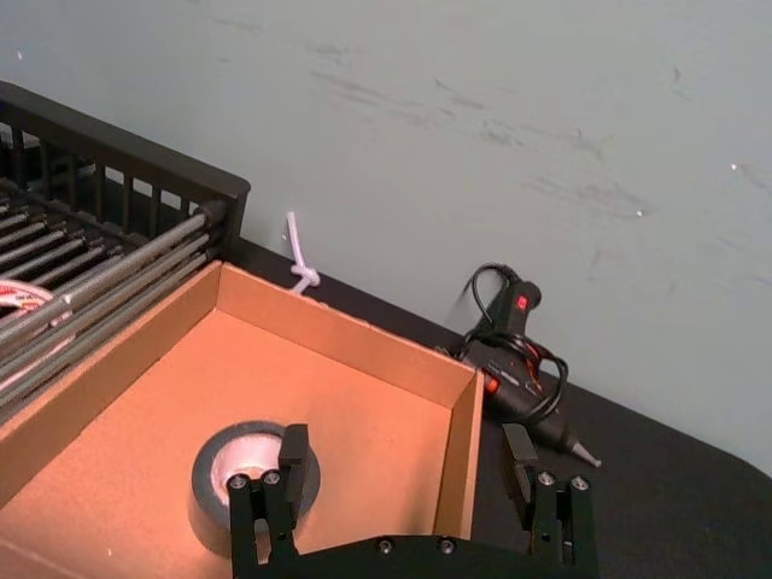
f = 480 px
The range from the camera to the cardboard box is 221 mm.
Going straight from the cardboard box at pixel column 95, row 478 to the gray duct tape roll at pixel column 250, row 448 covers 71 mm.
